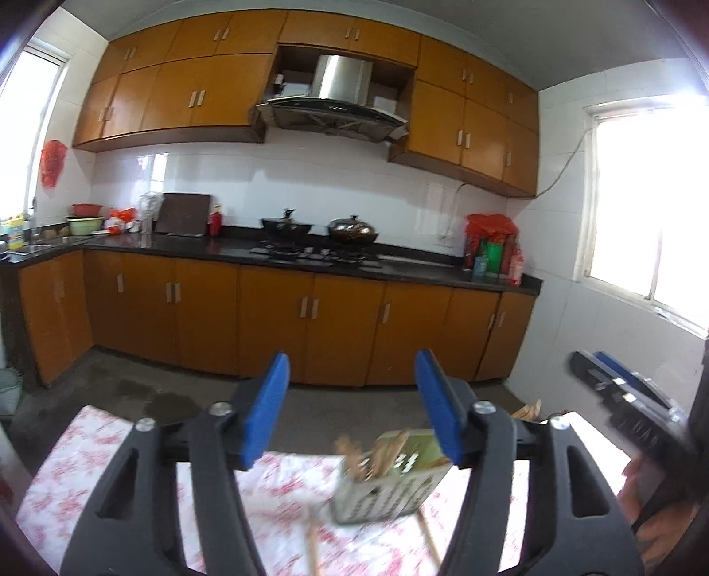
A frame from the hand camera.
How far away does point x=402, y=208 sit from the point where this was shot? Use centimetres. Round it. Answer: about 194 cm
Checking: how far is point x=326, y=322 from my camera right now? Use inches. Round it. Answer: about 57 in
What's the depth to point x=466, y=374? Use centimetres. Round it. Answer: about 173 cm
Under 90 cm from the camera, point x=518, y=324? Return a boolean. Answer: false
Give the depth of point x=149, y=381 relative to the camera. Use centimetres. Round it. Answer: about 122 cm
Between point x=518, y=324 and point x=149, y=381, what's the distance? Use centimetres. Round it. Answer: about 246 cm
